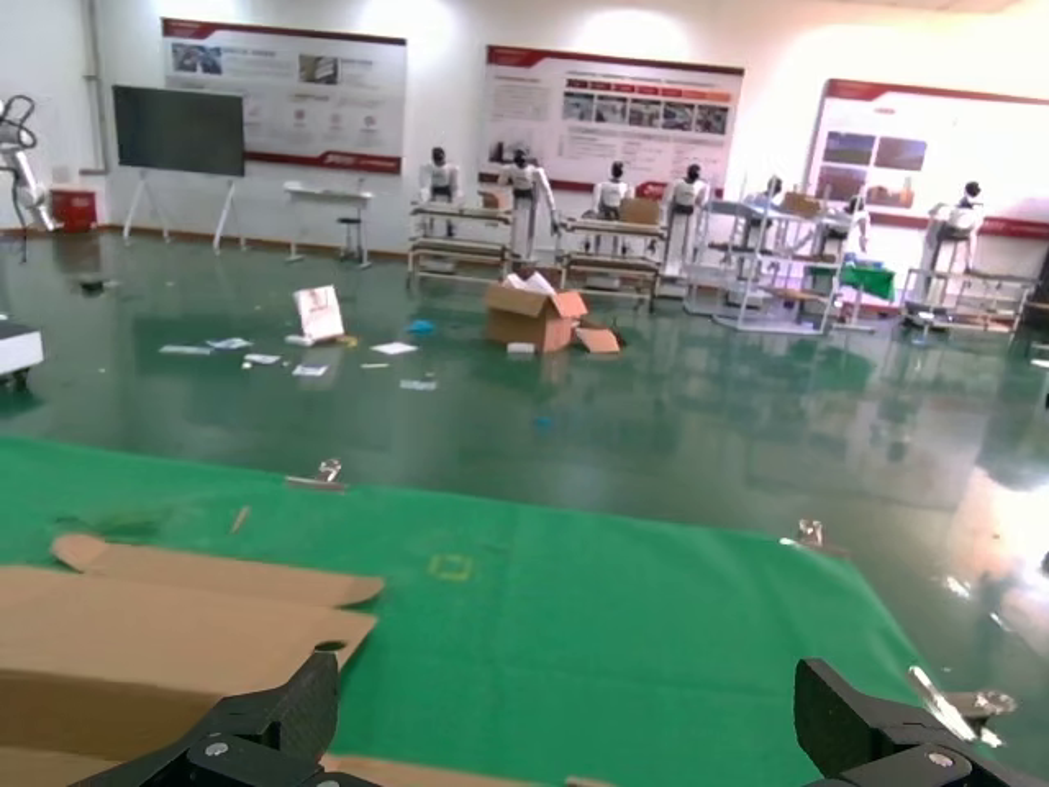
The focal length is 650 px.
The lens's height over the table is 37 centimetres.
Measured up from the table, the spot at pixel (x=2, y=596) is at 3 centimetres.
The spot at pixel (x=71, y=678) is 6 centimetres above the table.
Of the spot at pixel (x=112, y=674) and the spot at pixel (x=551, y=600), the spot at pixel (x=112, y=674) is higher.
